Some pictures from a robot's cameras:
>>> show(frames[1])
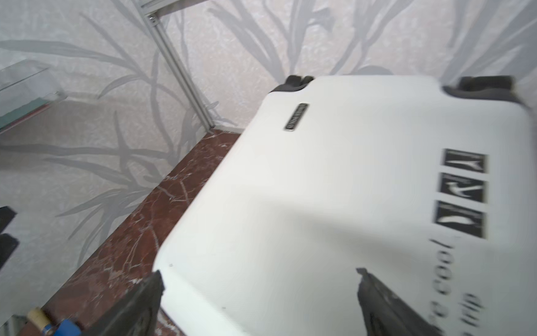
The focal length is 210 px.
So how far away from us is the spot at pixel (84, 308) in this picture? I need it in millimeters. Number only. 445
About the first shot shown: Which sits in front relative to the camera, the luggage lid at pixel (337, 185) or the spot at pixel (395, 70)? luggage lid at pixel (337, 185)
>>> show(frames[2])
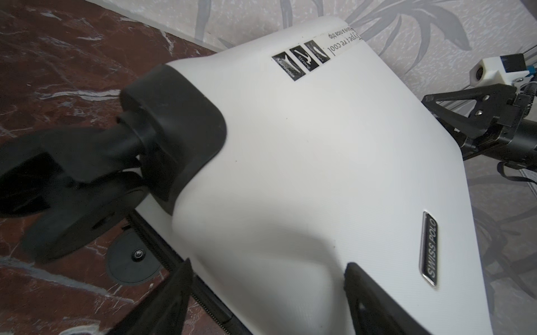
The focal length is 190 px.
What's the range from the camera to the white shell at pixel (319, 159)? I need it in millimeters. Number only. 129
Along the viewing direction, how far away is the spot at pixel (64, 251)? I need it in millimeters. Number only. 100
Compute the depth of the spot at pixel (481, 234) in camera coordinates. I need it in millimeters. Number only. 559
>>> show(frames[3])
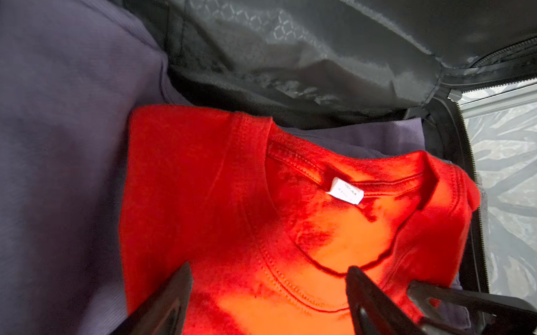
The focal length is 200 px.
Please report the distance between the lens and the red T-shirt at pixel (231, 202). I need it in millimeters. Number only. 111
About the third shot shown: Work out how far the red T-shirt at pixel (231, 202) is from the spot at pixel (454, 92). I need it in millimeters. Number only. 245
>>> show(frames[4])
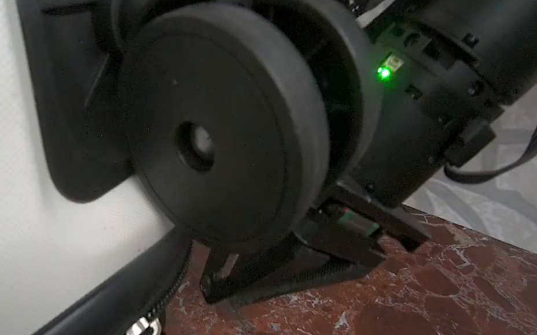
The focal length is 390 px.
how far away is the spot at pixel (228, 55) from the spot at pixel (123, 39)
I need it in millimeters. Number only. 31
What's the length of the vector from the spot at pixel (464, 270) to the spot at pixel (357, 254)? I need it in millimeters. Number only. 254
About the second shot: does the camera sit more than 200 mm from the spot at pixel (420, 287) no
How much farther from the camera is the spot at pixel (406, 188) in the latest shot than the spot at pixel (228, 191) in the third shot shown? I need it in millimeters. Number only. 74
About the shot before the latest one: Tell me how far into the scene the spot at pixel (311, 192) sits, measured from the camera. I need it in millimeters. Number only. 131
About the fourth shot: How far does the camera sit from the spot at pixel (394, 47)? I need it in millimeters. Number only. 177
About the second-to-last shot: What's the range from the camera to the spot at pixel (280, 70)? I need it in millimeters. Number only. 134
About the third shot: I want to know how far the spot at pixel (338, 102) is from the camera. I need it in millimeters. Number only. 183
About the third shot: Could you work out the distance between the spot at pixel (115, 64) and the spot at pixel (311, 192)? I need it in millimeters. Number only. 120
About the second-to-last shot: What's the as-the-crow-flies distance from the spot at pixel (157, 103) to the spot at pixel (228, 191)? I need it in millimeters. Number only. 64
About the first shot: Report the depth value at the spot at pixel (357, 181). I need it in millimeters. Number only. 198
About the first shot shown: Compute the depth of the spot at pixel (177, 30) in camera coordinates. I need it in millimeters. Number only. 582
